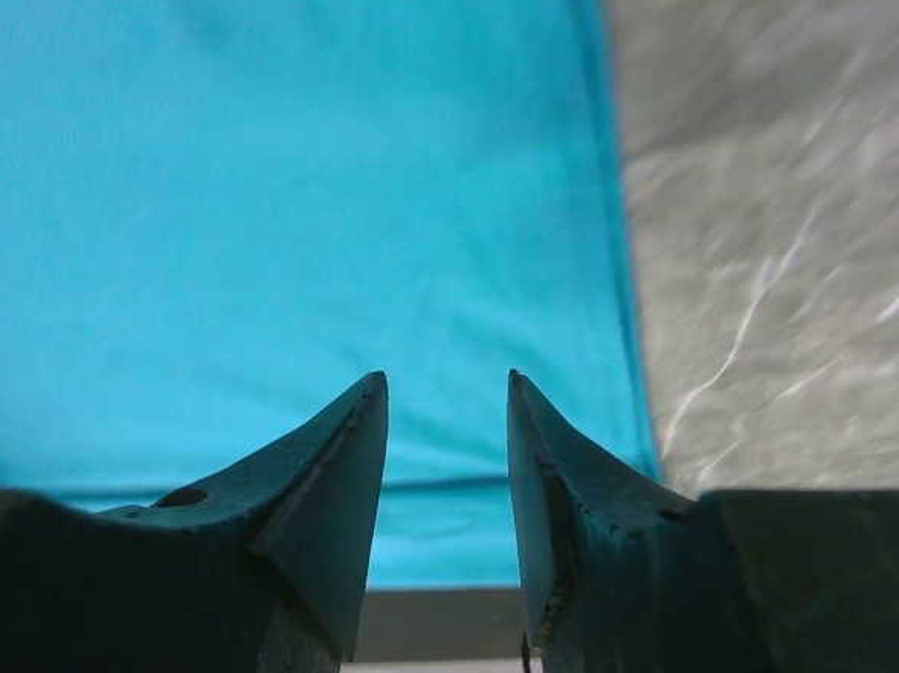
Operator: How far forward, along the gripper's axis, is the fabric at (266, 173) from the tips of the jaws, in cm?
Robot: approx. 7.7cm
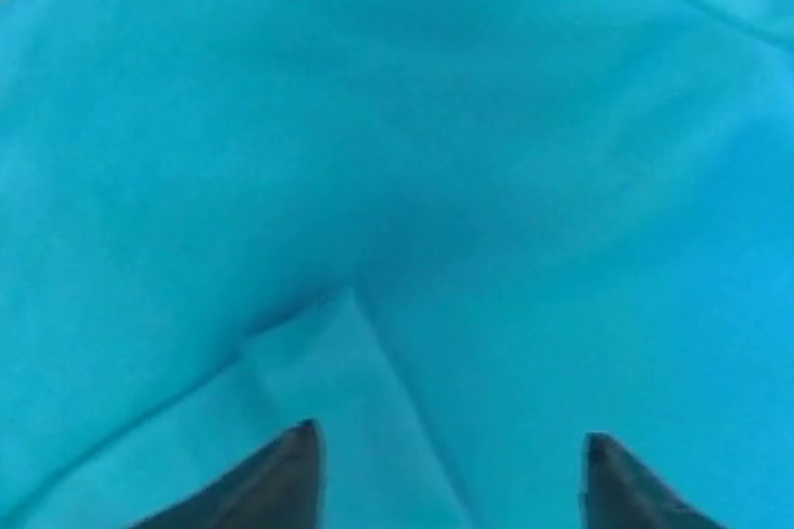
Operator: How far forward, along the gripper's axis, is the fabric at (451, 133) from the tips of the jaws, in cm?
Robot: approx. 11.0cm
